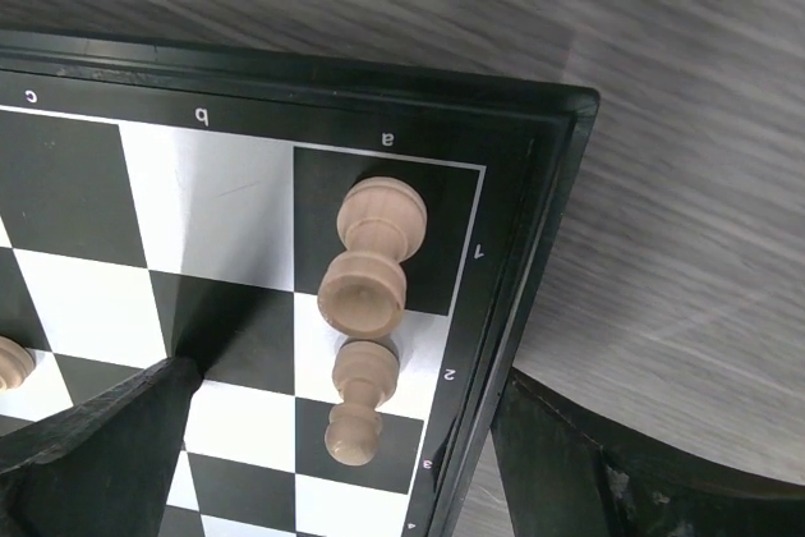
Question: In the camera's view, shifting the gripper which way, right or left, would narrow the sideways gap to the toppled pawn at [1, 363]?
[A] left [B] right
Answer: A

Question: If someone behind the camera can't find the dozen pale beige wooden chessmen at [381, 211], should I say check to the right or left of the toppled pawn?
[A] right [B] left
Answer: A

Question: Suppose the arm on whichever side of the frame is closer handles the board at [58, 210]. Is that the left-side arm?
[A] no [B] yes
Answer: B

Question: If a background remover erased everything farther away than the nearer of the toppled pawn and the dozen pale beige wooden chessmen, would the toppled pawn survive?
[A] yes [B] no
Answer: B

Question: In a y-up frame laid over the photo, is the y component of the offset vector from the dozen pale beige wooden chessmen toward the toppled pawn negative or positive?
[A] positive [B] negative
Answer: B

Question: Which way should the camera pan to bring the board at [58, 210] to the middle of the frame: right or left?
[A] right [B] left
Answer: B

